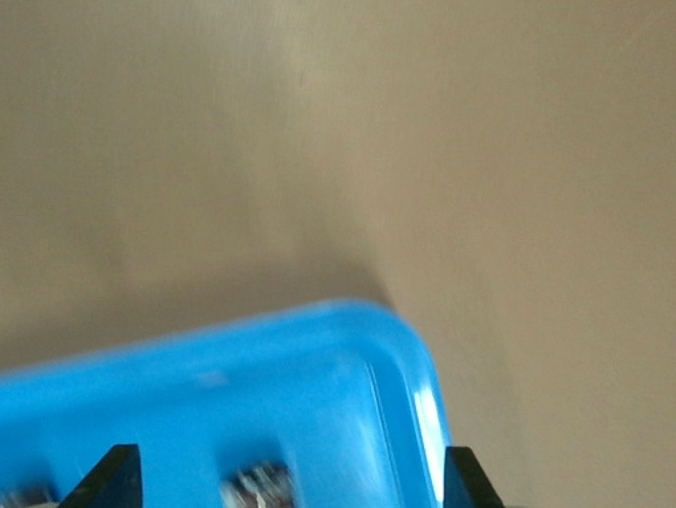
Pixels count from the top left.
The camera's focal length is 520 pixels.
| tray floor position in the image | 341,494 |
